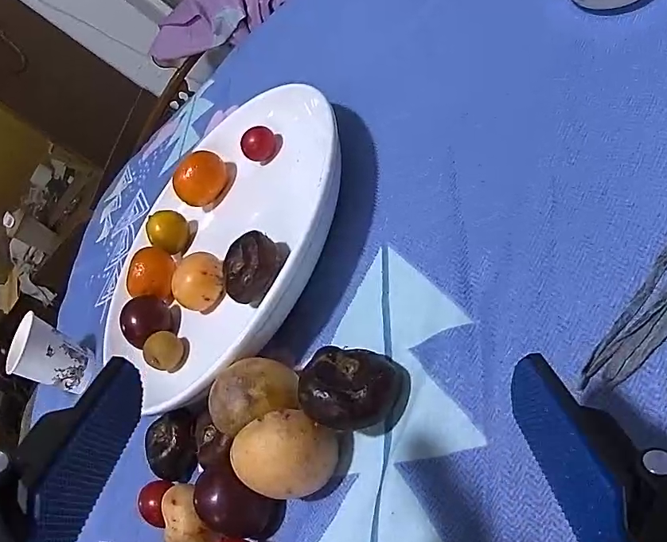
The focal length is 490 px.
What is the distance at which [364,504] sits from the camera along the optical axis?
0.189 m

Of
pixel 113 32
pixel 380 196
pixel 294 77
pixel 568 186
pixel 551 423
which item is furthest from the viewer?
pixel 113 32

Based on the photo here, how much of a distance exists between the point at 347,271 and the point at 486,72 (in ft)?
0.453

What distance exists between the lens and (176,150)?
570 mm

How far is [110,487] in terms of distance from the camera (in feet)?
1.114

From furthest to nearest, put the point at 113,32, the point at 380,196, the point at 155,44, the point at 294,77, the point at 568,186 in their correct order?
1. the point at 113,32
2. the point at 155,44
3. the point at 294,77
4. the point at 380,196
5. the point at 568,186

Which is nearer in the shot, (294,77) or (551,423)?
(551,423)

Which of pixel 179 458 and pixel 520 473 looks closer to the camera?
pixel 520 473

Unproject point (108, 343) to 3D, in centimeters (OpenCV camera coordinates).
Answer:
(-18.1, 6.1, 36.5)

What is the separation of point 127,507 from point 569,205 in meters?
0.345

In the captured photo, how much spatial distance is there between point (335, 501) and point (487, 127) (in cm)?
19.4

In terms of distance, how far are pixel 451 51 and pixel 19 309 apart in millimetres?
1758

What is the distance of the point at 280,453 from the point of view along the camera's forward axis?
0.186 metres

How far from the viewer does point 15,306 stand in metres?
1.499

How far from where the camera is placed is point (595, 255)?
0.166m

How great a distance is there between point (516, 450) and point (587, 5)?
0.221 metres

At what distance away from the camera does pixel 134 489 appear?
315 millimetres

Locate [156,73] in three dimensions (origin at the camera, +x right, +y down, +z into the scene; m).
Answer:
(-0.588, -0.643, 1.451)

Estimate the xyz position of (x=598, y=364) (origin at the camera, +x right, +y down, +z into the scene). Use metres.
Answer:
(0.090, 0.034, 0.148)

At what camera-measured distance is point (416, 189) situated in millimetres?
253

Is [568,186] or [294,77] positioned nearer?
[568,186]

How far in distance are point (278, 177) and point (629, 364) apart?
269 mm

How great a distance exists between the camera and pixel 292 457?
185 mm
